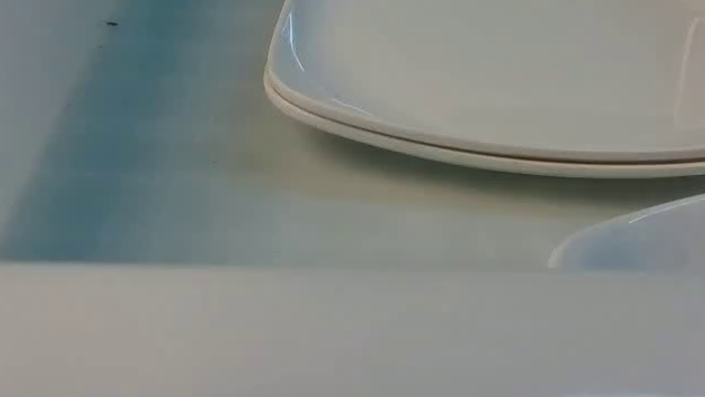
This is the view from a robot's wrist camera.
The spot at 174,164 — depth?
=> 16.8 in.
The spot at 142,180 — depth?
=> 16.4 in.
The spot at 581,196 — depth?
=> 16.0 in.
